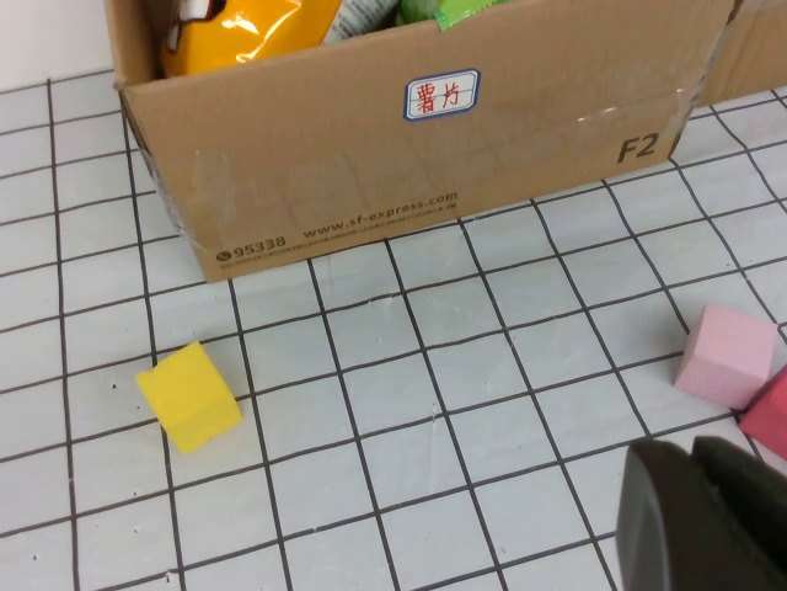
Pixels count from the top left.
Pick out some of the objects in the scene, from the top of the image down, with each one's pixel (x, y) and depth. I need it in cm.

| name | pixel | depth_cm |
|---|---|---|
| cardboard box | [751, 58] | 49.5 |
| cardboard box | [321, 150] | 37.2 |
| pink cube | [727, 358] | 37.7 |
| yellow cube | [186, 393] | 37.1 |
| pink cube | [766, 421] | 36.9 |

